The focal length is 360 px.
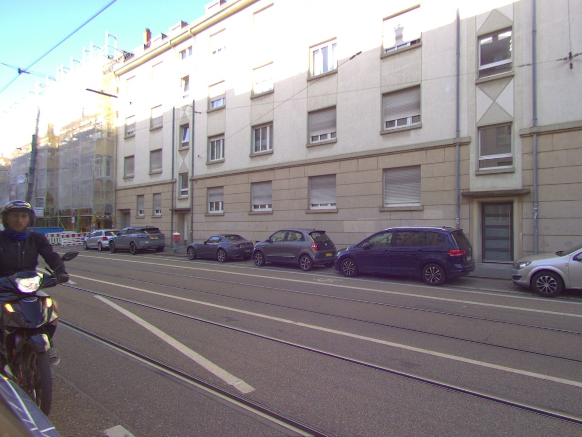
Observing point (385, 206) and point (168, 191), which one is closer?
point (385, 206)

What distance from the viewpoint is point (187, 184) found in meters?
24.9

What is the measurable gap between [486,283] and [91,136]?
103 feet

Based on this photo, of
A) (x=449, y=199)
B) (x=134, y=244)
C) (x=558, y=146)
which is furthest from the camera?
(x=134, y=244)

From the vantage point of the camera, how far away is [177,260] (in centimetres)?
1859

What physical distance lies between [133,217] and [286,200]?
16393mm

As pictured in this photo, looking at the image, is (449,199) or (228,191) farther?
(228,191)

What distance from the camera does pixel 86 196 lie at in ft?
102

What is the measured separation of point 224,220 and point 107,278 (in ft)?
37.7

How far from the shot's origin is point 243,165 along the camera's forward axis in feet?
69.9

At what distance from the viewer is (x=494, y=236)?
13087 mm

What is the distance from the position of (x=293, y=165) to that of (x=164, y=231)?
12.8 meters

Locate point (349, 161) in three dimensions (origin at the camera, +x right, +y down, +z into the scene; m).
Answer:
(2.69, -2.52, 16.59)

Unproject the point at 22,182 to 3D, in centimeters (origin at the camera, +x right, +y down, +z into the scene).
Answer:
(-3085, -401, 4304)

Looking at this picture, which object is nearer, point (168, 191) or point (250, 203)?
point (250, 203)

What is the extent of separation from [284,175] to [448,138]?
332 inches

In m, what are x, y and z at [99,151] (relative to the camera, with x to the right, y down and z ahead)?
(-16.62, -5.67, 32.33)

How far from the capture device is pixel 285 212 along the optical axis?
1912 centimetres

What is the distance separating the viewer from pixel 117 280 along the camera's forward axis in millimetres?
10666

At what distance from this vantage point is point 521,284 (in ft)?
29.0

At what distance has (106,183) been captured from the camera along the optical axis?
3193cm

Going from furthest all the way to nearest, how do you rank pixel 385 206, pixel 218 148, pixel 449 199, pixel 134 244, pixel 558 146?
pixel 218 148 > pixel 134 244 > pixel 385 206 > pixel 449 199 > pixel 558 146

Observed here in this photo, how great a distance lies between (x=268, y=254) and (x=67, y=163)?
1111 inches
